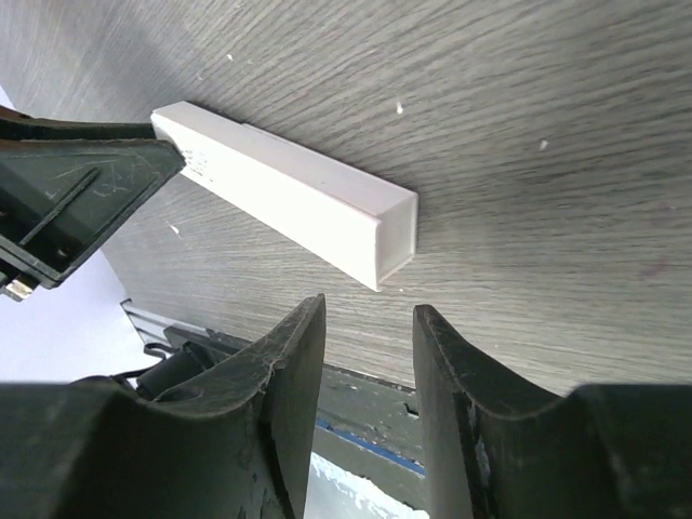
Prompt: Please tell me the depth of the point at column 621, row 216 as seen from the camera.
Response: 11.4cm, roughly.

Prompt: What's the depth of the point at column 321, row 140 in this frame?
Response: The point at column 321, row 140 sits about 18.8cm away.

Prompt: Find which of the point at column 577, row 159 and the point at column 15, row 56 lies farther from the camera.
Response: The point at column 15, row 56 is further away.

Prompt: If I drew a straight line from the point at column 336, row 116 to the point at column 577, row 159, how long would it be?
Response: ~9.0cm

